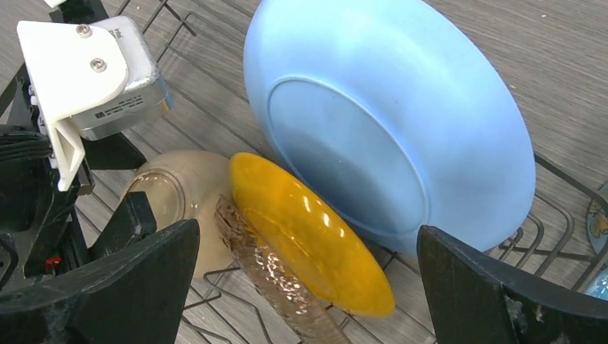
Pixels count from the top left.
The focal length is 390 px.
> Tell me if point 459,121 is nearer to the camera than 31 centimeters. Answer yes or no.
yes
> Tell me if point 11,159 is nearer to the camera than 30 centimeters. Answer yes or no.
yes
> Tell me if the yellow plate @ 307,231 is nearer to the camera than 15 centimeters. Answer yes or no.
no
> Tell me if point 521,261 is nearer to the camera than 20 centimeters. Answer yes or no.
no
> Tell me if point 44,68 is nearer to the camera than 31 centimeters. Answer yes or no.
yes
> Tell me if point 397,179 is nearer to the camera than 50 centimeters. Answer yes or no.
yes
